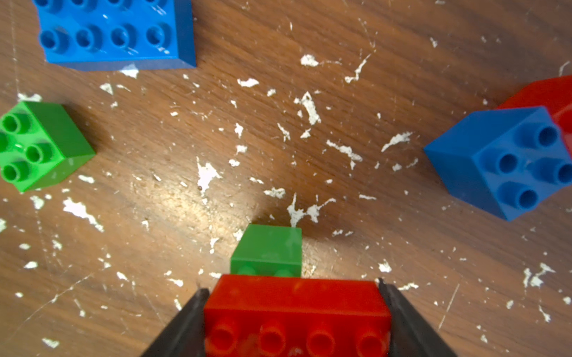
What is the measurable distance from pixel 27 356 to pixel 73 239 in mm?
90

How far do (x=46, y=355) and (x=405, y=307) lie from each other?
0.750ft

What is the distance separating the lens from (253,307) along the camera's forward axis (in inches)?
3.08

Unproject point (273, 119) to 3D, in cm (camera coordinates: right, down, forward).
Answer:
(-0.6, -3.0, 12.9)

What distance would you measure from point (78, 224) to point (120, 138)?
0.06m

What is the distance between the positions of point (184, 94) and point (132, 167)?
5.1cm

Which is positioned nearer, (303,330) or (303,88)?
(303,330)

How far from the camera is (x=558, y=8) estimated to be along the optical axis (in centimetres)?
11.3

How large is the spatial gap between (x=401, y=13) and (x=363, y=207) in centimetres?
9.7

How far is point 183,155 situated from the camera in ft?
0.44

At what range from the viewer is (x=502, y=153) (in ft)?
0.29

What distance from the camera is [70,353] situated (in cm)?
16.4

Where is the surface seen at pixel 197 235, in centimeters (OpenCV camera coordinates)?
(-5.2, 3.2, 14.3)

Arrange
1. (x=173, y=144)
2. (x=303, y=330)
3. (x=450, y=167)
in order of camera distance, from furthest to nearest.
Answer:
(x=173, y=144) → (x=450, y=167) → (x=303, y=330)

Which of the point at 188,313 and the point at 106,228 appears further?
the point at 106,228

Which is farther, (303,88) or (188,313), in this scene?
(303,88)

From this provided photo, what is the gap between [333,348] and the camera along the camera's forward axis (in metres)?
0.07

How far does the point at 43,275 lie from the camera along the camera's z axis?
0.15 meters

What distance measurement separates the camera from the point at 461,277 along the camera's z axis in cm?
14.2

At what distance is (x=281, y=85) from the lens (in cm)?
12.5

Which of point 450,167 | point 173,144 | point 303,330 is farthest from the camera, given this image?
point 173,144

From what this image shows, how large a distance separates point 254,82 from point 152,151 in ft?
0.23

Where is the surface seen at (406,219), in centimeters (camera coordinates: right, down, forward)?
(6.9, 2.2, 13.7)
